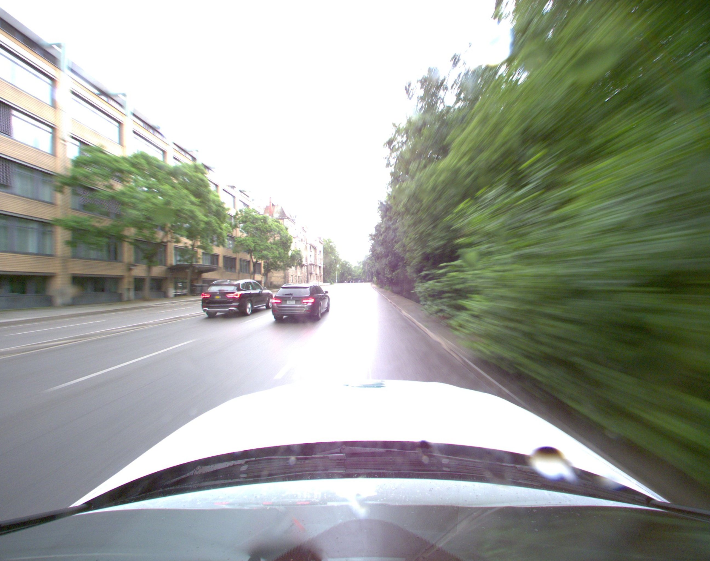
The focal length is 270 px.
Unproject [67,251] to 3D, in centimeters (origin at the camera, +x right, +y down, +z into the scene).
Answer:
(-2498, -228, 2271)

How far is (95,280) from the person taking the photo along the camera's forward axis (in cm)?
2836

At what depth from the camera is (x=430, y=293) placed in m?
10.1

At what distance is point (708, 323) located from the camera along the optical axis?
1.55 metres

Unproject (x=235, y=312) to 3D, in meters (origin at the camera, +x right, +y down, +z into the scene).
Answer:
(-5.15, 1.36, 10.96)

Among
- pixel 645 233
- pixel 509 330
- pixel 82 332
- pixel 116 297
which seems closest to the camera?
pixel 645 233

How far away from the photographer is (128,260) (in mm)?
28545

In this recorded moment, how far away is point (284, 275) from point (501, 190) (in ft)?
227

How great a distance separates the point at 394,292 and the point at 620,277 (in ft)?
80.3

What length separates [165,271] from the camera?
33.8 metres

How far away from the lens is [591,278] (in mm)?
2492

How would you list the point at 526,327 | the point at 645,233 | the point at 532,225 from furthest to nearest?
the point at 532,225, the point at 526,327, the point at 645,233

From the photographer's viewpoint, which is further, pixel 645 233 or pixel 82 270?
pixel 82 270

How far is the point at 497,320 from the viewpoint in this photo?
3.83 metres

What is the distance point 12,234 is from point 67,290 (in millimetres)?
5254

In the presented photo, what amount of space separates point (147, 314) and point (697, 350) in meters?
18.4

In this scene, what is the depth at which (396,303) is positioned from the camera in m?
15.6

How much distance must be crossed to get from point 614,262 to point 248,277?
60.2 m

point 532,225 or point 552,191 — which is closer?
point 532,225

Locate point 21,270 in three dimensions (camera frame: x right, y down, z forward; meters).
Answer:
(-25.21, -0.60, 19.81)

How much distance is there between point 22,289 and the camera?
20.6m

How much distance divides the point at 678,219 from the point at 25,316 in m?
26.6

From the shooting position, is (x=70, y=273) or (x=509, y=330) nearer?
(x=509, y=330)
